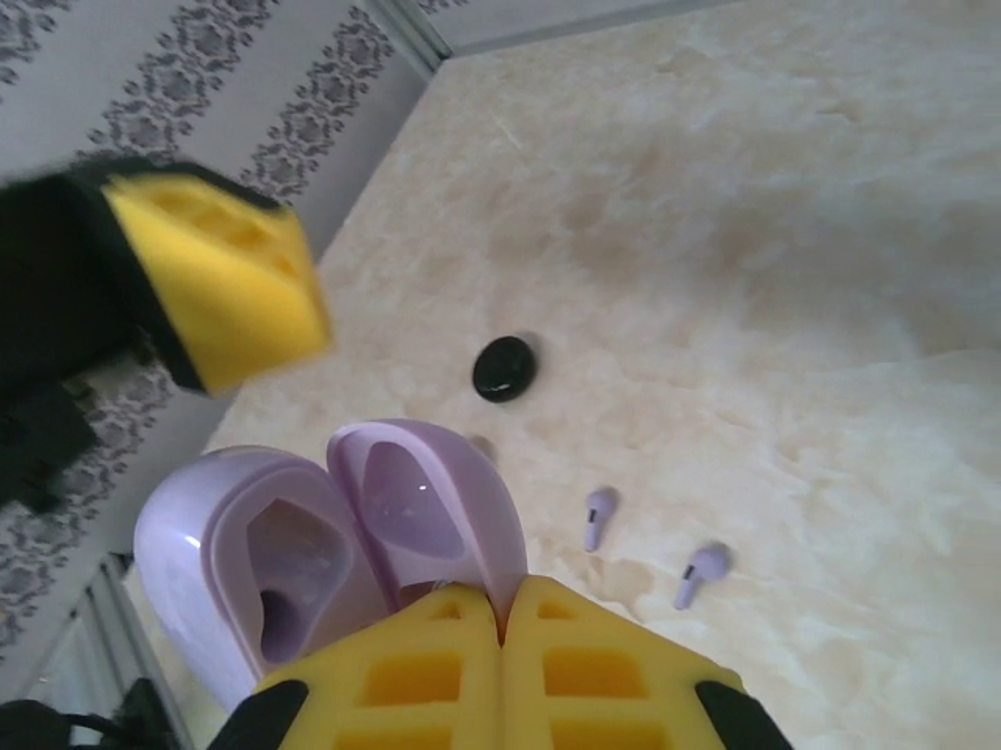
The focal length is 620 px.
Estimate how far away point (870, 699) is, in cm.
24.1
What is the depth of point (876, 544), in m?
0.263
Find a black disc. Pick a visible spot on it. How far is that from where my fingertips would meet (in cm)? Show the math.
Where the fingertips would meet: at (505, 613), depth ≈ 9.3 cm
Black disc: at (504, 367), depth ≈ 42.2 cm
Ahead = object depth − fingertip depth = 42.2 − 9.3 = 32.9 cm
Right of the fingertips ≈ 0.2 cm
Down from the fingertips ≈ -4.5 cm
Distance = √(ahead² + right² + down²) = √(32.9² + 0.2² + (-4.5)²) = 33.2 cm
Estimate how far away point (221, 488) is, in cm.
8.9
